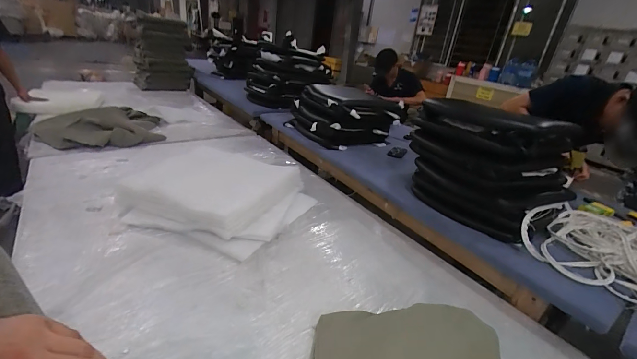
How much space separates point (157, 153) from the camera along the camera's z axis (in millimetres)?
1663

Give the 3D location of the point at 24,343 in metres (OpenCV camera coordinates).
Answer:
(-0.242, 0.135, 0.249)

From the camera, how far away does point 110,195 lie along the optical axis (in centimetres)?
117.8

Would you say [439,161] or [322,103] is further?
[322,103]

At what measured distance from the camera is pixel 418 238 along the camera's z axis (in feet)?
3.912

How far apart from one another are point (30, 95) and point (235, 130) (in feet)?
4.658

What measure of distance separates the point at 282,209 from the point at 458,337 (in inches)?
27.59

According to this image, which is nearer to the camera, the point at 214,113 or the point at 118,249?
the point at 118,249

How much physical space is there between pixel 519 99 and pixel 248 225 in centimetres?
135.9

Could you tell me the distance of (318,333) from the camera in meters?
0.738

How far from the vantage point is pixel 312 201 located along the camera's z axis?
134.5 cm

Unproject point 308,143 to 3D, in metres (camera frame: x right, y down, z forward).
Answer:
(-0.060, -0.209, 1.744)

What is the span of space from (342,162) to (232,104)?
1.581 meters

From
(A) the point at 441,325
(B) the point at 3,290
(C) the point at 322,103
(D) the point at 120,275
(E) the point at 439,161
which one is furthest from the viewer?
(C) the point at 322,103

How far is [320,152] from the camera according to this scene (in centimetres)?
165.8

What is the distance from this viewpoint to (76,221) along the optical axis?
1063mm

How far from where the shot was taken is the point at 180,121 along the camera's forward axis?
2219 mm

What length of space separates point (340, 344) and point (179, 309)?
0.423m

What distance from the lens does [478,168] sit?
40.17 inches

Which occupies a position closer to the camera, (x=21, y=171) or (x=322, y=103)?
(x=322, y=103)

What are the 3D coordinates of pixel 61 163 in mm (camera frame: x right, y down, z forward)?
(-1216, -76, 1430)

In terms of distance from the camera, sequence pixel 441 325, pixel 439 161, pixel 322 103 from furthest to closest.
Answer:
1. pixel 322 103
2. pixel 439 161
3. pixel 441 325

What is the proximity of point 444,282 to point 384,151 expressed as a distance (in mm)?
886
